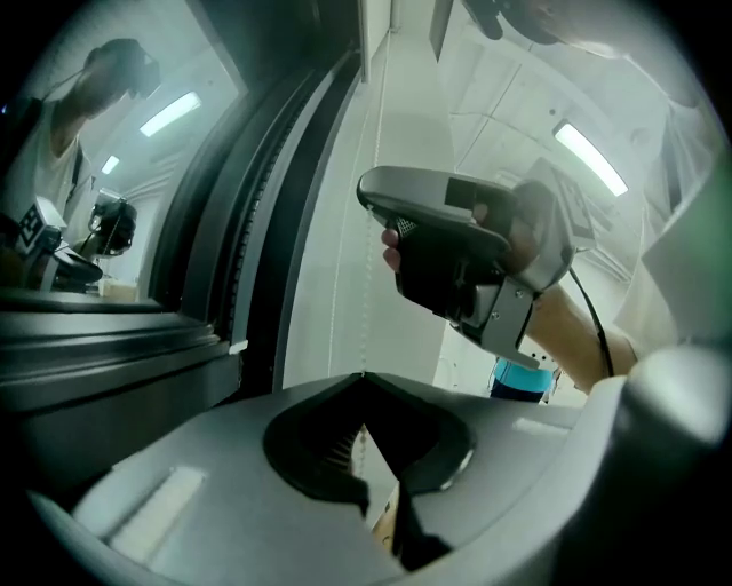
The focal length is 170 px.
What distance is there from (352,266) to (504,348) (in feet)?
0.666

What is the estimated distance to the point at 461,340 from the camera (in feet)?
5.659

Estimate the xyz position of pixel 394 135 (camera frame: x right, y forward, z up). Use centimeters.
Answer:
(5.9, 26.2, 29.8)

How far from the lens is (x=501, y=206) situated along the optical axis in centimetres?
7.8

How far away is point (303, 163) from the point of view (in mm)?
223

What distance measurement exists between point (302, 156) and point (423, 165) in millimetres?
204

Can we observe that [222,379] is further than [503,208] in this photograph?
Yes

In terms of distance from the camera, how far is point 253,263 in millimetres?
189

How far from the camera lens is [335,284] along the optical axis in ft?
0.807

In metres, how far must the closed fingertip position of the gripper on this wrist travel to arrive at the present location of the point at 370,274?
0.156

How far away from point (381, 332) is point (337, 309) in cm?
7.0

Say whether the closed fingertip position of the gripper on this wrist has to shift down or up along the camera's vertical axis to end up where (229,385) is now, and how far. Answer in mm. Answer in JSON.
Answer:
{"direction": "down", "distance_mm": 74}

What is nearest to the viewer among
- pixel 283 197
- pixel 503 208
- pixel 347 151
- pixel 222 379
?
pixel 503 208

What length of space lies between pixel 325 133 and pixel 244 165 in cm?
14.7

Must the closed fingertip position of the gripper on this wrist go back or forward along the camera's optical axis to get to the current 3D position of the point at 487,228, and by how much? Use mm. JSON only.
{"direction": "back", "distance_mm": 28}

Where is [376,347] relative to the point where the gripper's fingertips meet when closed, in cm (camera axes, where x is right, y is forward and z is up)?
(1.1, 12.9, -2.8)

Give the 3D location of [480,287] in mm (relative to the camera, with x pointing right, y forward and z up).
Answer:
(74, 96, 2)

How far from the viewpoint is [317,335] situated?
0.794 feet

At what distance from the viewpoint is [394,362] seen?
23.6 cm

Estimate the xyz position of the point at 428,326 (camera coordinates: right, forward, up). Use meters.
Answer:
(0.093, 0.235, -0.051)

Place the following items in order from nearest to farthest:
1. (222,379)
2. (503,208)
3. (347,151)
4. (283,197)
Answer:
(503,208), (222,379), (283,197), (347,151)

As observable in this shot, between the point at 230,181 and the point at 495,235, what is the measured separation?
0.285 metres

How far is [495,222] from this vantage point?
8.0cm

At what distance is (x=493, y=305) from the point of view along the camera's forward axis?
0.310ft

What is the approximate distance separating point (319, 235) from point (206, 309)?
7.22 inches

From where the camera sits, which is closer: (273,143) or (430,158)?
(273,143)
